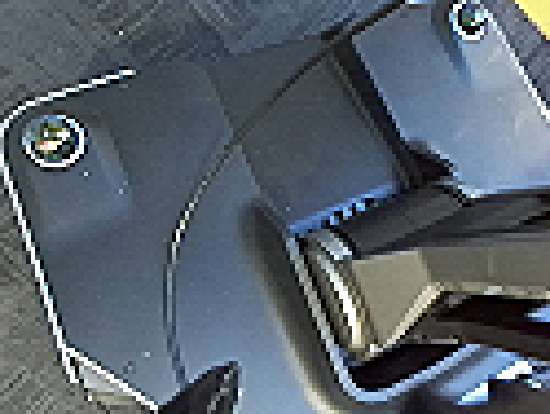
[request] Say which is nearer to the lens: point (x=437, y=389) or point (x=2, y=99).
[reply] point (x=437, y=389)
[request] Say which is nearer to the lens: point (x=305, y=297) or point (x=37, y=33).
[reply] point (x=305, y=297)
[request] i need the depth for point (x=473, y=363)
[reply] ~40.0 cm
[request] Point (x=2, y=99) from point (x=473, y=363), distance?
[reply] ~76.2 cm
[request] What depth would a depth sensor at the camera report for point (x=217, y=262)?
[reply] ~39.5 cm
[request] What's the range from the camera to point (x=160, y=394)?
[reply] ~35.9 cm
